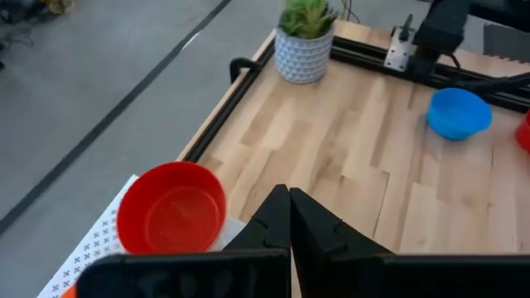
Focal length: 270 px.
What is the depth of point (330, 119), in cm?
60.0
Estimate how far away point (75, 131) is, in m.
1.68
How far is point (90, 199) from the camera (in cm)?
141.5
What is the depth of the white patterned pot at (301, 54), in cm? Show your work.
Actual size ≈ 12.4 cm
Opposite edges: (275, 55), (329, 55)
Apparent size = 329 - 275 = 54 px
Distance = focal length · actual size / apparent size = 270 · 12.4 / 54 = 62.0 cm
